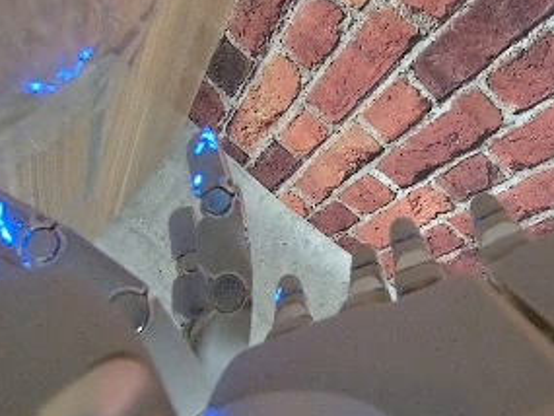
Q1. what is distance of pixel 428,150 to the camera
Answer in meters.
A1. 0.565 m

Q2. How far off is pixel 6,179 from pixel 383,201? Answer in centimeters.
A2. 50.9 cm

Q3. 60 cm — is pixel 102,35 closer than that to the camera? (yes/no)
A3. yes

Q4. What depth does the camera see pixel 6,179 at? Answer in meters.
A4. 0.298 m

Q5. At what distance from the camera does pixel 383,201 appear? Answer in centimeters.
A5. 67.0 cm

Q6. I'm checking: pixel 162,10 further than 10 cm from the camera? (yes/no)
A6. yes

